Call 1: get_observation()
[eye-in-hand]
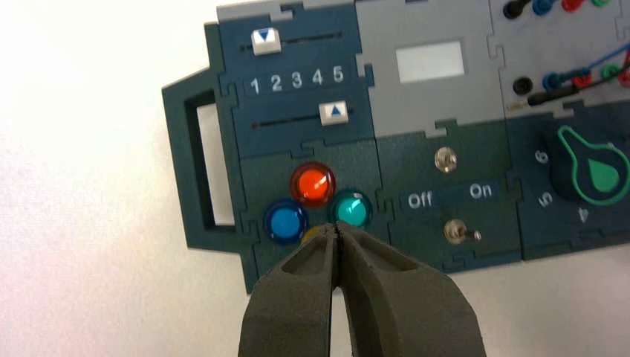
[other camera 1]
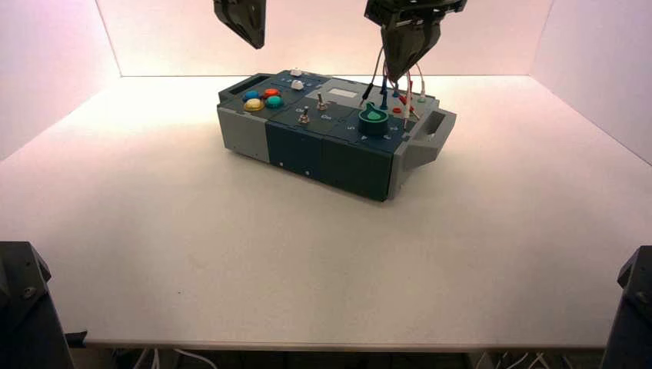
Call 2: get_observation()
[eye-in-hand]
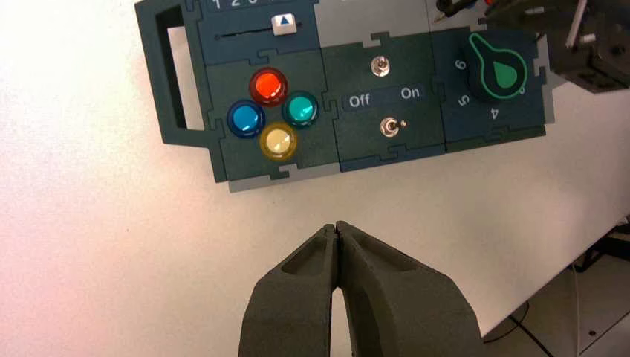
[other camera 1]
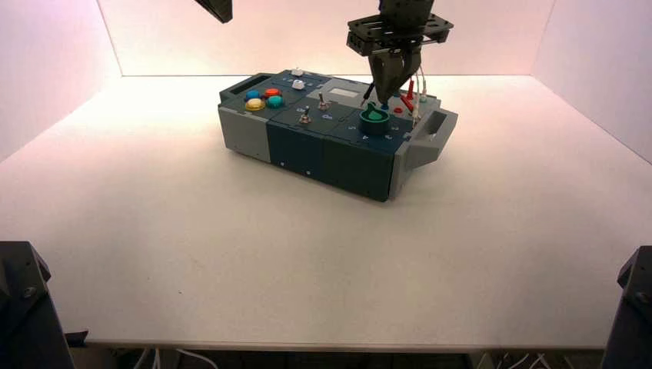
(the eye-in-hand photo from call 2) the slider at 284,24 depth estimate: 259 mm.
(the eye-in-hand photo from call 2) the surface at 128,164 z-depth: 353 mm.
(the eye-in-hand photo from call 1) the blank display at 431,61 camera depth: 234 mm.
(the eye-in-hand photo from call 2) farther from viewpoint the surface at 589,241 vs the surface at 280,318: The surface at 589,241.
